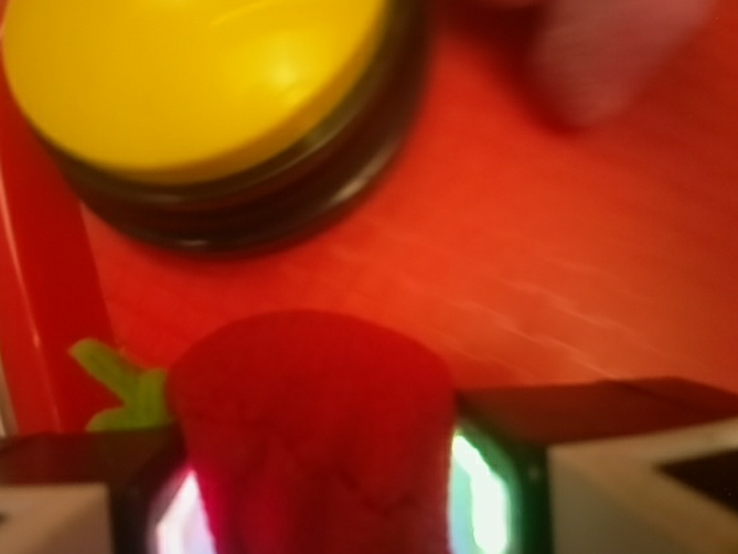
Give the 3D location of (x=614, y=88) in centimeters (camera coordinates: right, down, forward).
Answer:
(4.4, -3.3, 8.0)

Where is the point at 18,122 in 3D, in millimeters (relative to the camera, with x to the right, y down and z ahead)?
(-77, -35, 88)

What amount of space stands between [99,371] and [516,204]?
9.1 cm

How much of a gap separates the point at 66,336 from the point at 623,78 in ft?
0.38

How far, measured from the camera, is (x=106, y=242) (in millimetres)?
93

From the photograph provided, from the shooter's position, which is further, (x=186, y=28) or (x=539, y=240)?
(x=539, y=240)

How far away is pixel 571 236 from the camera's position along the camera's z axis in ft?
0.29

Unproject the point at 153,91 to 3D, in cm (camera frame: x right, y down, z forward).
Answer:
(-3.3, -2.9, 6.5)

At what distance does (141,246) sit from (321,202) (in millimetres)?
43

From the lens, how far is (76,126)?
0.07m

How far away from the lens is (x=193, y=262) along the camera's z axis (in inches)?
3.61

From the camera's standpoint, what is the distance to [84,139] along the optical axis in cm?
6.5

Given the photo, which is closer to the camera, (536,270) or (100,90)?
(100,90)

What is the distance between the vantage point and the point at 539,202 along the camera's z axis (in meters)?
0.09

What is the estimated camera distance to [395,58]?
76mm

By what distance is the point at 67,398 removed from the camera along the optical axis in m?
0.08

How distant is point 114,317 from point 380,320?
0.191 feet

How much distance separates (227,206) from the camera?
0.249 ft

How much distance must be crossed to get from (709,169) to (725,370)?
41 millimetres

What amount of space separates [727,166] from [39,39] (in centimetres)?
13.3
